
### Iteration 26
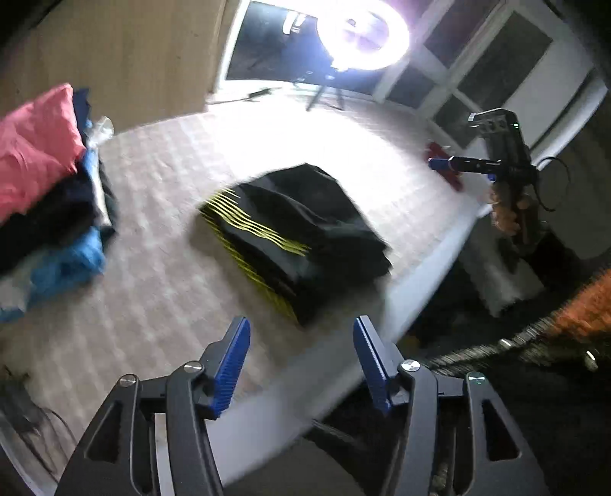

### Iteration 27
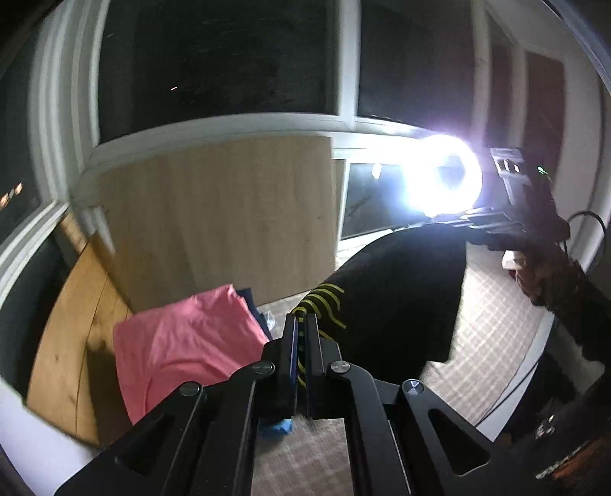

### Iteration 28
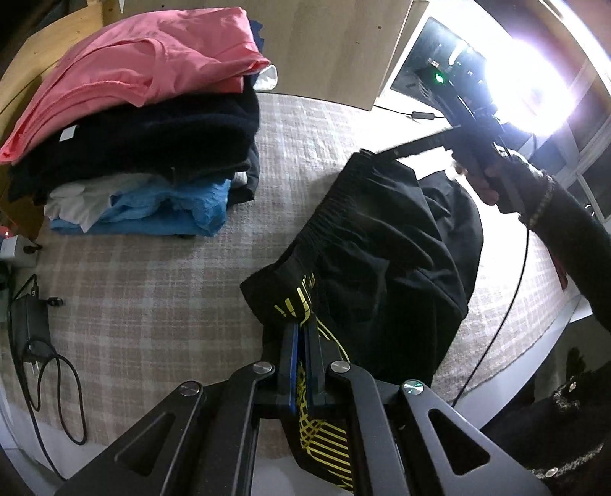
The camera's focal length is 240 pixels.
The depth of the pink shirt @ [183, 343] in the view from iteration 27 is 10.8 in.
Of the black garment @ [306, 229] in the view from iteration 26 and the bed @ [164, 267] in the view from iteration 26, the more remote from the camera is the black garment.
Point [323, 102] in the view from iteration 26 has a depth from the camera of 29.5 in.
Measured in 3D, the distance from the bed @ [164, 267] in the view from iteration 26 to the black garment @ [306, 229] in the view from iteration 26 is 8.0 in.
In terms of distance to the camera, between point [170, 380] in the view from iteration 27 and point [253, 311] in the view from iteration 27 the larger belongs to point [253, 311] in the view from iteration 27.
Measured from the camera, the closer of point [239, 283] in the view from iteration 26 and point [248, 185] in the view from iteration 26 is point [239, 283] in the view from iteration 26.
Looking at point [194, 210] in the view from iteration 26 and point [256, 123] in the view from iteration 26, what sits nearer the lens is point [194, 210] in the view from iteration 26.
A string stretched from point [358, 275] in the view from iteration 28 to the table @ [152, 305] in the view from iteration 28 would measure 7.4 in.
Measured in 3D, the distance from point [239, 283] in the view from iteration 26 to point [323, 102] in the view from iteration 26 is 30.7 in.
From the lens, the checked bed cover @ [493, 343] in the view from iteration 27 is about 18.1 in away.
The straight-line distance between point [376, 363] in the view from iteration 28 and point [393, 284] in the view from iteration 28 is 2.8 in.
